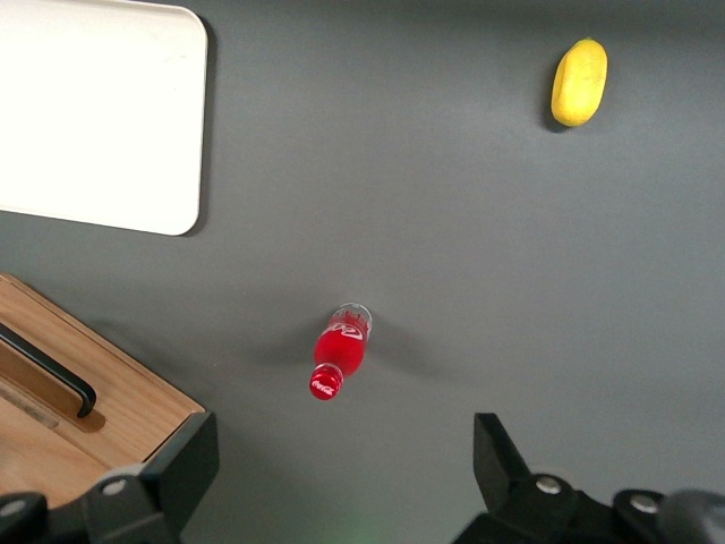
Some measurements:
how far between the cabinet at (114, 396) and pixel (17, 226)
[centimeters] I'd say 27.4 centimeters.
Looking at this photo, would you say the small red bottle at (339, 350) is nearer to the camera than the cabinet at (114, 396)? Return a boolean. true
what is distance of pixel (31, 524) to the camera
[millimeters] Somewhere near 92 millimeters.
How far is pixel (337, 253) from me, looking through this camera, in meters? Looks like 0.559 meters.
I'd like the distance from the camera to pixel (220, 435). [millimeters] Pixel (220, 435) sits about 626 millimeters away.
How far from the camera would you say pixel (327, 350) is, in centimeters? 43.9 centimeters from the camera.
